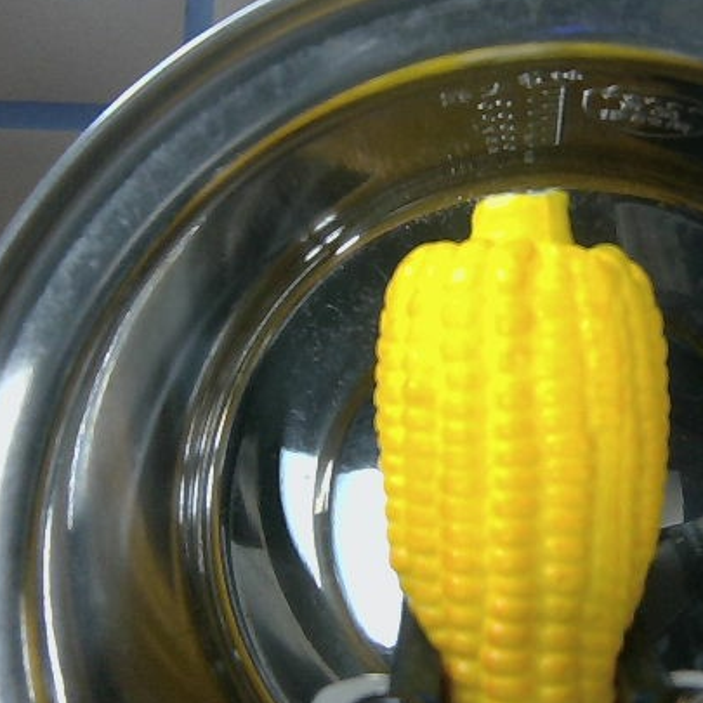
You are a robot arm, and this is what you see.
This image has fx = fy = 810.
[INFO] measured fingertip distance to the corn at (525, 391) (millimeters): 58
